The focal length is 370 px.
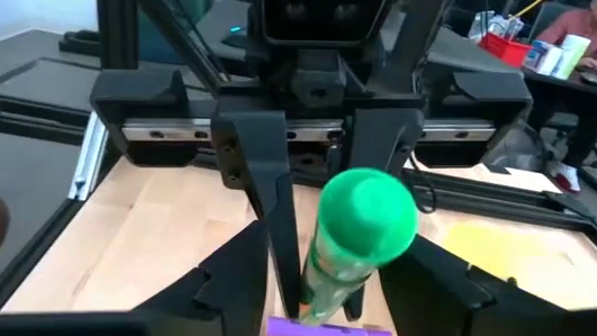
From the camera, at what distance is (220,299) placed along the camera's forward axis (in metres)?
0.061

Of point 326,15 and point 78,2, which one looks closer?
point 326,15

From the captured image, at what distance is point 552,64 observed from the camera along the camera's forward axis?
199.1 cm

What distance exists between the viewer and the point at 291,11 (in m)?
0.142

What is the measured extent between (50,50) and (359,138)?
11.519ft

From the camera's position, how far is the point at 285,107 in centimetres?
16.6

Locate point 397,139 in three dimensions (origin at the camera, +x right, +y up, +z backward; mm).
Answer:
(42, 12, -154)

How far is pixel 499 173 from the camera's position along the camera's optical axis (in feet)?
2.296

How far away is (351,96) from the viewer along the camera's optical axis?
0.547ft

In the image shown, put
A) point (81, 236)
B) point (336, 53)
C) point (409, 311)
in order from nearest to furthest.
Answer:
1. point (409, 311)
2. point (336, 53)
3. point (81, 236)

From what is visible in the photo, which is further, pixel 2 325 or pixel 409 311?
pixel 409 311

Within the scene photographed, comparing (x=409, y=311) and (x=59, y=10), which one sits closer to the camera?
(x=409, y=311)

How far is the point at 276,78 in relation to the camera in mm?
162

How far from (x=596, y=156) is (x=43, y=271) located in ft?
13.096

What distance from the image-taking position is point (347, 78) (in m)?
0.165

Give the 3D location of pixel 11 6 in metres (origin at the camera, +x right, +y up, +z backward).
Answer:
(-2.144, 1.209, -2.668)

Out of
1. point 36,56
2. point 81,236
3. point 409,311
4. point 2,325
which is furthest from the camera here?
point 36,56

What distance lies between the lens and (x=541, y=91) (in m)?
2.544

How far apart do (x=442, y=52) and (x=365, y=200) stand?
96.8 centimetres

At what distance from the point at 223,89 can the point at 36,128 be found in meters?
0.475

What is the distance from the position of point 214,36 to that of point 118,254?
0.642 m

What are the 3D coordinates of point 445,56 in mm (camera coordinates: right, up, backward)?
(358, 271, -892)

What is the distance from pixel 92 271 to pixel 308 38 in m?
0.317
